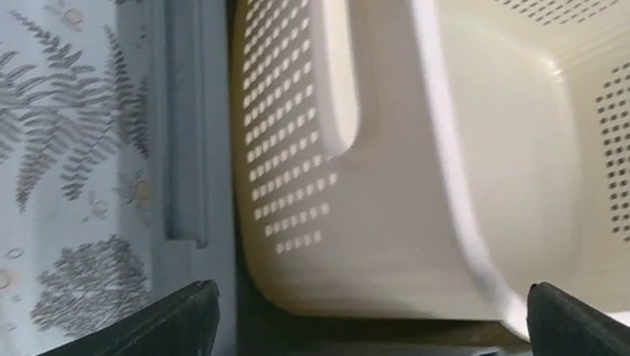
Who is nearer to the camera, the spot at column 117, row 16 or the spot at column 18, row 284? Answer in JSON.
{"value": "spot at column 18, row 284"}
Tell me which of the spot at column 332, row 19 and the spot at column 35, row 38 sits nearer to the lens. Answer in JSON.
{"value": "spot at column 332, row 19"}
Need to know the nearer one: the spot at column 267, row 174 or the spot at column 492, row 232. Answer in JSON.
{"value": "spot at column 267, row 174"}
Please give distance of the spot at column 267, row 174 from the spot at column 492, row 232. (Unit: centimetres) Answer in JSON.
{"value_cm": 24.4}
